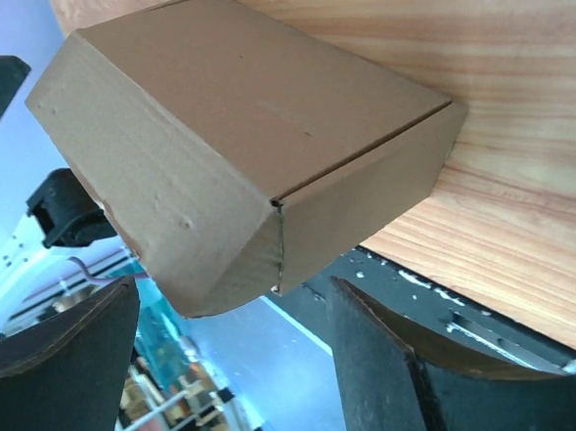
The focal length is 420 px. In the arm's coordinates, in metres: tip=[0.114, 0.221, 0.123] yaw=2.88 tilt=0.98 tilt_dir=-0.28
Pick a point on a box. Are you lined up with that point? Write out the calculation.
Box: pixel (252, 147)
Spot straight below the gripper: (215, 282)
Error right in the image: about -0.020 m (as if seen from straight overhead; perspective puts the point's pixel right of the landing spot)
Error up in the image: about 0.034 m
Image right, in the arm's axes = (cos(yaw), sin(yaw)) = (cos(2.88), sin(2.88)) = (-0.966, 0.259)
Image up, in the arm's axes = (-sin(yaw), cos(yaw)) = (-0.259, -0.966)
Move = error right * image right + error up * image up = -0.020 * (-0.966, 0.259) + 0.034 * (-0.259, -0.966) = (0.011, -0.038) m
New position = tip + move = (0.114, 0.221) + (0.011, -0.038) = (0.125, 0.183) m
Distance to move = sqrt(0.011^2 + (-0.038)^2) = 0.040 m
Lined up (within 0.02 m)? 0.040 >= 0.02, so no
